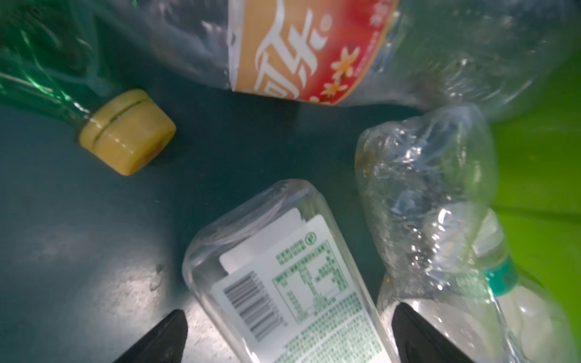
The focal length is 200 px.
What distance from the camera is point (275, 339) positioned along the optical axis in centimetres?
8.5

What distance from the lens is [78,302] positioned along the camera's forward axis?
9.7 centimetres

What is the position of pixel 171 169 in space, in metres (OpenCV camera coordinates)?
(-0.058, -0.010, 0.102)

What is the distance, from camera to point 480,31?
7.4cm

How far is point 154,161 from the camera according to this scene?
0.327 feet

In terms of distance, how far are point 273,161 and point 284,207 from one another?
0.118 ft

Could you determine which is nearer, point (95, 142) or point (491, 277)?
point (95, 142)

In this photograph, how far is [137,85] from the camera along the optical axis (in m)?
0.09

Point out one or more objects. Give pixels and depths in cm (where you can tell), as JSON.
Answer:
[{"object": "white label", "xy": [283, 267], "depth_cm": 8.4}, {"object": "crumpled clear bottle", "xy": [424, 195]}, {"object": "orange-red labelled bottle", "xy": [299, 47], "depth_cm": 5.8}, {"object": "yellow cap", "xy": [125, 132], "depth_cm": 7.3}]

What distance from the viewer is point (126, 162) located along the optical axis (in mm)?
75

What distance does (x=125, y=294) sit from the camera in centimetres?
10.3

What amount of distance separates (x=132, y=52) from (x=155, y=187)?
0.191ft

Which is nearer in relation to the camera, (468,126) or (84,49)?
(84,49)

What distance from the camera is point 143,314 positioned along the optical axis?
106mm

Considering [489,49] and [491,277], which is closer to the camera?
[489,49]

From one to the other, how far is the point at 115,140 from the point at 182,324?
0.07 meters

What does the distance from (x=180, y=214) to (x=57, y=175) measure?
52 millimetres

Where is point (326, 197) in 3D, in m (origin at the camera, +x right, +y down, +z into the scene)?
(0.025, 0.004, 0.129)
